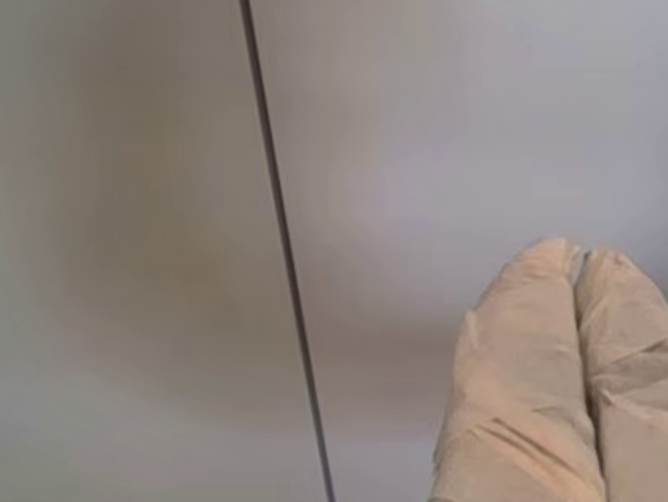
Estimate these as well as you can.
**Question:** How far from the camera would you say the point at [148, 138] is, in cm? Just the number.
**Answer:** 51.4

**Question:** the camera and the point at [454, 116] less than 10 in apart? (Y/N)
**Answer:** N

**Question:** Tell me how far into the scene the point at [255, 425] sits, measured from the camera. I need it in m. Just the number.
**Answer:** 0.661

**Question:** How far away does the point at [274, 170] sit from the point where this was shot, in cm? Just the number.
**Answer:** 52.7

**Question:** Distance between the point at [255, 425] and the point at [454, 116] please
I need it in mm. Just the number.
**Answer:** 266

